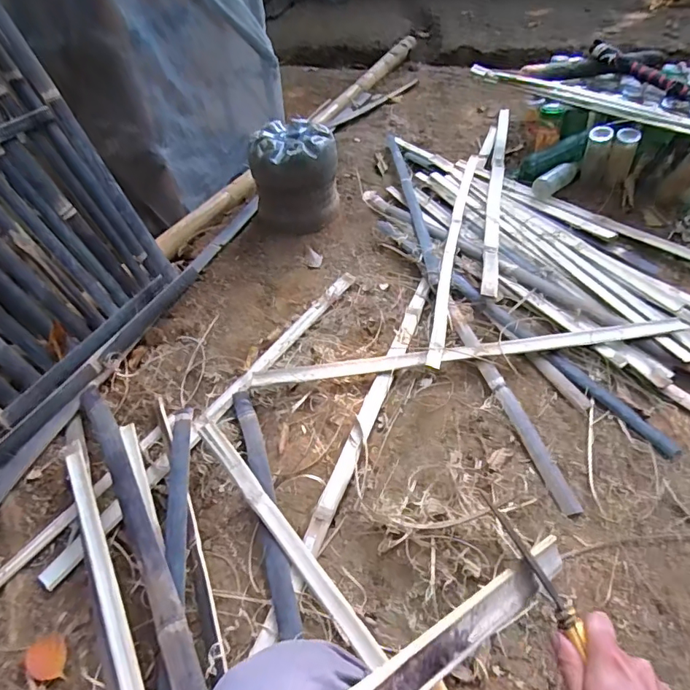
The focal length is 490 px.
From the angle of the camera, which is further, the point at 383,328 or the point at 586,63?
the point at 586,63

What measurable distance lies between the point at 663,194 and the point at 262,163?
1106 millimetres

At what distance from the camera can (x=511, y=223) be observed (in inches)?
51.42

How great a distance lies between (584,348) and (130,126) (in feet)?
4.74

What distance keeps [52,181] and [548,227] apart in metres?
1.20

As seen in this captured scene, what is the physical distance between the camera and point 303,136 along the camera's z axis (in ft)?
4.30

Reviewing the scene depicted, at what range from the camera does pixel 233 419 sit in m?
0.98

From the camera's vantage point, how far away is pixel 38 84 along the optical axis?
101.7cm

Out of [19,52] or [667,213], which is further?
[667,213]

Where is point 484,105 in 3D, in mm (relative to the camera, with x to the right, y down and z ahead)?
(584, -1002, 2035)

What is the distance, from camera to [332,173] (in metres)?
1.35

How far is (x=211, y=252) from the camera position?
1.37 metres

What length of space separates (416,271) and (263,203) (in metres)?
0.50

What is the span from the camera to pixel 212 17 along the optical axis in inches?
61.00

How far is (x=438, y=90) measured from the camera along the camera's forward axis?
220.2 cm

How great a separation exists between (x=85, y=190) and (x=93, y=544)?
772mm

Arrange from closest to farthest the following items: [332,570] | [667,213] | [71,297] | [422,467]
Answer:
[332,570], [422,467], [71,297], [667,213]

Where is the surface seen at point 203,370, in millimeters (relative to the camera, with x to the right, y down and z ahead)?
(-314, 56, 1081)

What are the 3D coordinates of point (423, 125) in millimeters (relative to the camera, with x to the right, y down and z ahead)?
(313, -879, 1944)

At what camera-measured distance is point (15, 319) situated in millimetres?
1035

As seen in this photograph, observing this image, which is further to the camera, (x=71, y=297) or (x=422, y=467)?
(x=71, y=297)

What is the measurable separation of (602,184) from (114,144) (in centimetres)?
146.5

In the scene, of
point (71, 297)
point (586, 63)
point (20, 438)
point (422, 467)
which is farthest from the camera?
point (586, 63)
